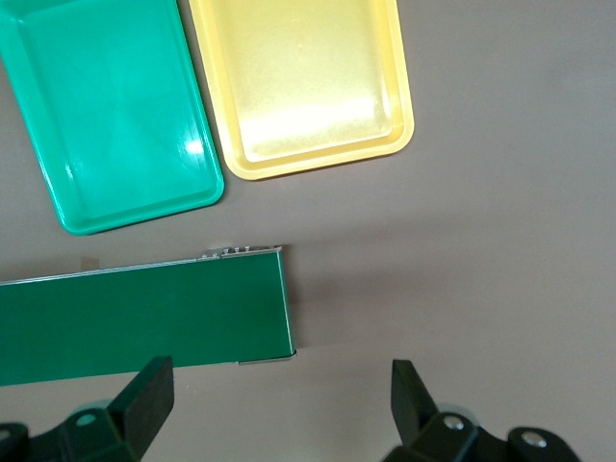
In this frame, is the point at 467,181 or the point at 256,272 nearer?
the point at 256,272

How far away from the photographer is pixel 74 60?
0.53 meters

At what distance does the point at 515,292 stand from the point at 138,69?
2.126ft

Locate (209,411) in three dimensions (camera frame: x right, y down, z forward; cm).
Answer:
(-16.8, 29.7, 61.4)

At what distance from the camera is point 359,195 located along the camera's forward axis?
549mm

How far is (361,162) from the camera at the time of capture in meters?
0.54

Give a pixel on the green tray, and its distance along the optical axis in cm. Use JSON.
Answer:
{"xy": [106, 106], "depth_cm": 53.7}

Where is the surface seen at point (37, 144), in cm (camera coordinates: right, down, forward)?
(-38.7, -12.4, 52.2)

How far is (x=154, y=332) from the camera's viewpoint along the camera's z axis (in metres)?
0.52

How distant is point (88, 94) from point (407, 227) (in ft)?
1.66

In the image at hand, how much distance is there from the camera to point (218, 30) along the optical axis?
0.51 metres

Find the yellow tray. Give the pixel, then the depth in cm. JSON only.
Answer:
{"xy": [308, 86], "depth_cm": 52.5}

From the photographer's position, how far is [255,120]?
0.54 m

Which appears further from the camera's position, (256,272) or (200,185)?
(200,185)

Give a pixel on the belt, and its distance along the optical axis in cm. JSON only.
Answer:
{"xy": [135, 321], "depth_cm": 51.5}

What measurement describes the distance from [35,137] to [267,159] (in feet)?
1.08

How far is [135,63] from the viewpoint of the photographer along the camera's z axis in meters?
0.53

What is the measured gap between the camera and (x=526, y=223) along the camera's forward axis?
549 mm

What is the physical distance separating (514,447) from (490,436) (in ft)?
0.04
